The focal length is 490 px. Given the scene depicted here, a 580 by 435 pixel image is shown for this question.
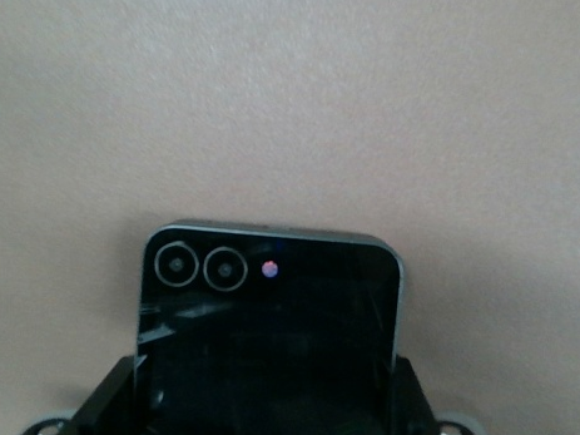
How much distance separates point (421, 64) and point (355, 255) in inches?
2.29

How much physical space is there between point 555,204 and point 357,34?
0.077m

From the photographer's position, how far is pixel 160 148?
144mm

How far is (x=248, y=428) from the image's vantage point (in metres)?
0.139

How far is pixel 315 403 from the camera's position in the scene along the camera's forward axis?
13.9cm

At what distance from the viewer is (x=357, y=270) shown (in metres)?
0.135

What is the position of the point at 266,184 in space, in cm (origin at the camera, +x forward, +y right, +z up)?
(14.4, -0.7, 1.0)

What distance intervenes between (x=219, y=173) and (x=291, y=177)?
2.1cm

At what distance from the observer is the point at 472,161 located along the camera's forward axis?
5.53 inches

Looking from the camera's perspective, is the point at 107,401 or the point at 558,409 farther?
the point at 558,409

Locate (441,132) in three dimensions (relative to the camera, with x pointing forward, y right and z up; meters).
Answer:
(0.140, 0.044, 0.025)

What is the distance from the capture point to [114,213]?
0.146m

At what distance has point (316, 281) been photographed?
135 mm

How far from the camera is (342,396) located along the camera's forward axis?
0.455 feet

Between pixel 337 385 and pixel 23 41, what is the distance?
0.444 feet
